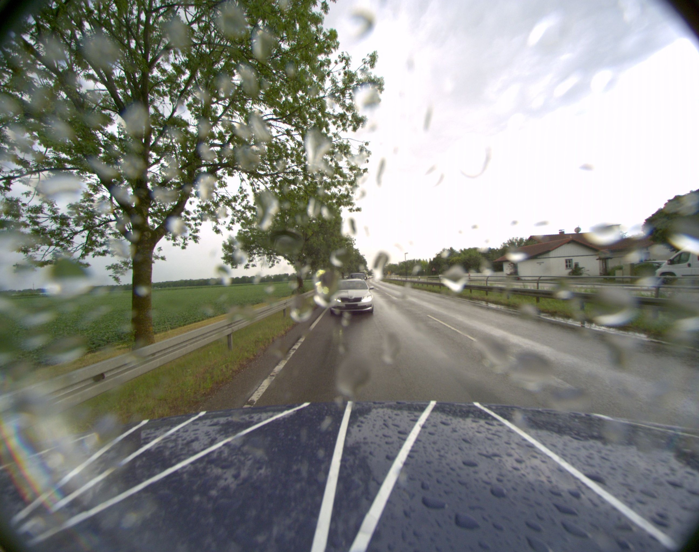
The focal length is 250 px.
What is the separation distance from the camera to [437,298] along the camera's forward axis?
627 inches

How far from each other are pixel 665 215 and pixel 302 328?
1058 inches

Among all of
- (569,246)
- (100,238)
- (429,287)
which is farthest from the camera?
(569,246)

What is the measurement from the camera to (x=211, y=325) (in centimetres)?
1450

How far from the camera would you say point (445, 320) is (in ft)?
28.5

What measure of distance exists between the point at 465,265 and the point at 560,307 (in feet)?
113

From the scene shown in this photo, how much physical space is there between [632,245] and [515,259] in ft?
46.0

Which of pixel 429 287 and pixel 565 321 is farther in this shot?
pixel 429 287

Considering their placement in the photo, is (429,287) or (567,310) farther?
(429,287)

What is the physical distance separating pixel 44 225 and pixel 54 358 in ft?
19.7

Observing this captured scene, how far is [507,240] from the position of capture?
41.0m

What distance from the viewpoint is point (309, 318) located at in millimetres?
9901

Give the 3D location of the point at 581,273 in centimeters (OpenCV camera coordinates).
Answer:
(2660, -56, 2839)

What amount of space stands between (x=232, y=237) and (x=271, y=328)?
65.0 feet

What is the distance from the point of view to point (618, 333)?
6335 mm

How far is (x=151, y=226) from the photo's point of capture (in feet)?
26.6

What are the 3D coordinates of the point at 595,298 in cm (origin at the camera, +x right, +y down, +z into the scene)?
(782, 62, 784)

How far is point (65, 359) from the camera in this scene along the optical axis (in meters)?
9.81

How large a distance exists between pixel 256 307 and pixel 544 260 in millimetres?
33080

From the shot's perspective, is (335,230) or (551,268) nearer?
(335,230)

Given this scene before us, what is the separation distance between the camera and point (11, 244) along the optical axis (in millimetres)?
7672

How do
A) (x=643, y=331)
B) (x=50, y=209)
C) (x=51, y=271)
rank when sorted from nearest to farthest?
(x=643, y=331), (x=50, y=209), (x=51, y=271)

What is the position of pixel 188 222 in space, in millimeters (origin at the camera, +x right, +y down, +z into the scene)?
(-7915, -2722, 11961)
